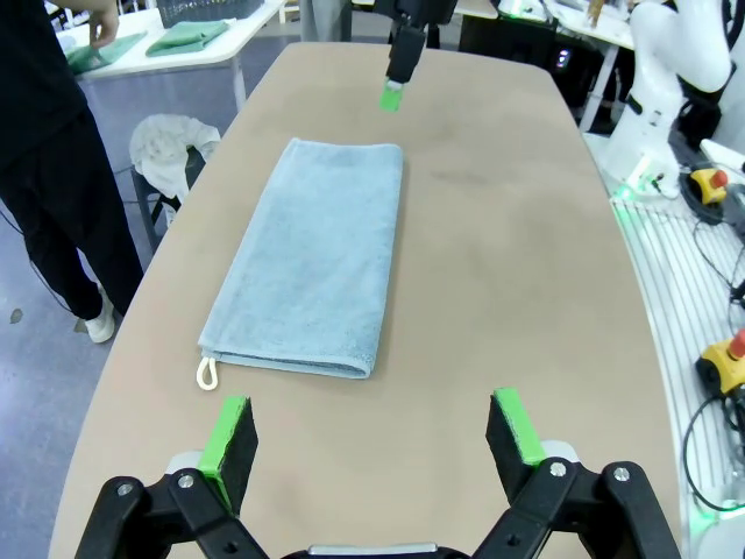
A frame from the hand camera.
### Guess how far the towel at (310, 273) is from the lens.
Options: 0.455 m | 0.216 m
0.455 m

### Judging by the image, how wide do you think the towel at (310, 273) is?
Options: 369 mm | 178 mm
178 mm

